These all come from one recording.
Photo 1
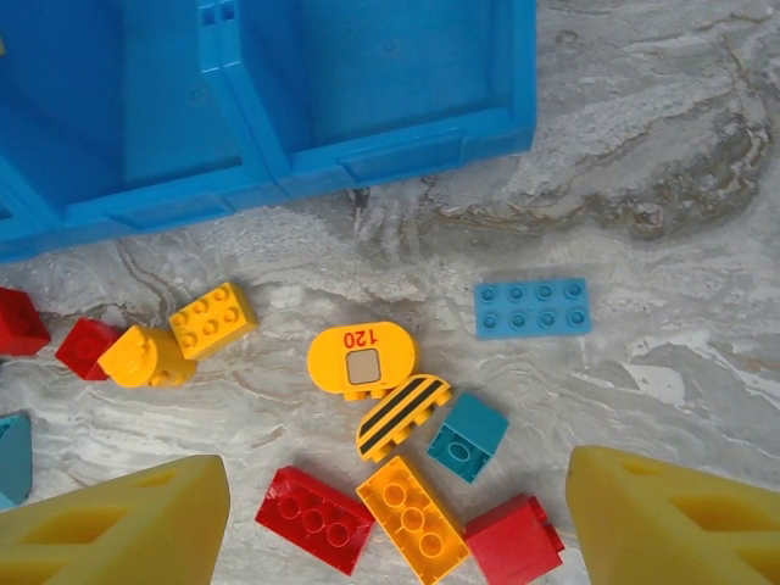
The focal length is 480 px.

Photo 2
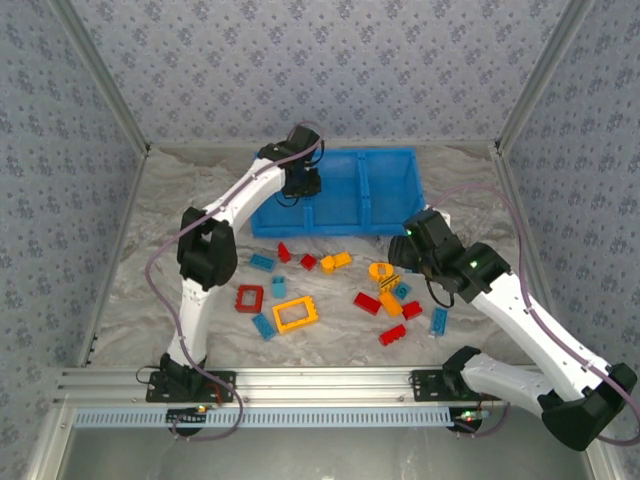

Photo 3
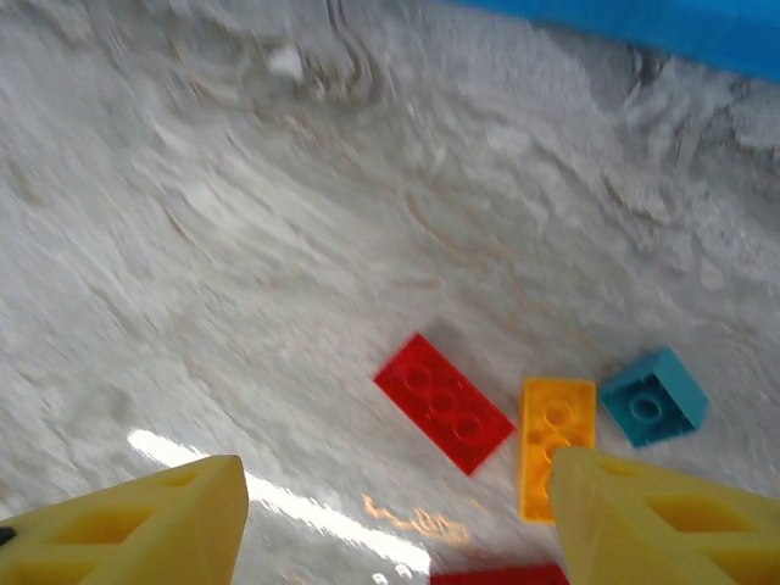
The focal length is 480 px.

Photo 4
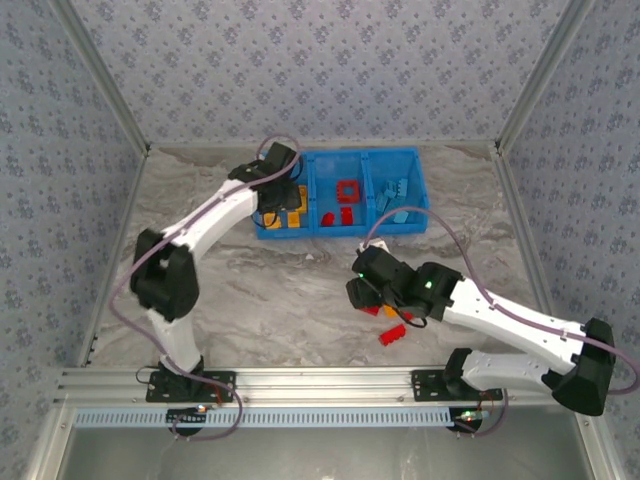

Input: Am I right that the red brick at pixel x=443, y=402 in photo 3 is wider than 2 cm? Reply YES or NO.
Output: YES.
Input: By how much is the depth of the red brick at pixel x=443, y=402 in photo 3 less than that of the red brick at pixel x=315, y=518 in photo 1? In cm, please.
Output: 5.0 cm.
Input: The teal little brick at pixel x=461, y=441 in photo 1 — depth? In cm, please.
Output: 26.1 cm.
